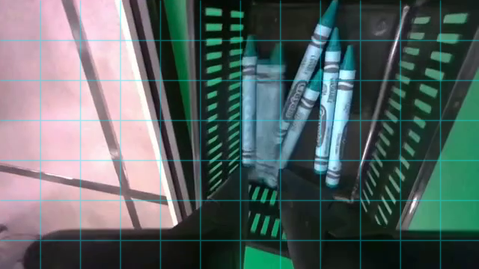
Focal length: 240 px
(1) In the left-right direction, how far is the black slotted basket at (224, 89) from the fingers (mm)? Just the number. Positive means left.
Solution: +21
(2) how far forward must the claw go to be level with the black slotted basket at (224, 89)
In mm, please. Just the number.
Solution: 47
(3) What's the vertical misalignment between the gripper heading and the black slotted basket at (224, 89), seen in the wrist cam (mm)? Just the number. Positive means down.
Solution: -33
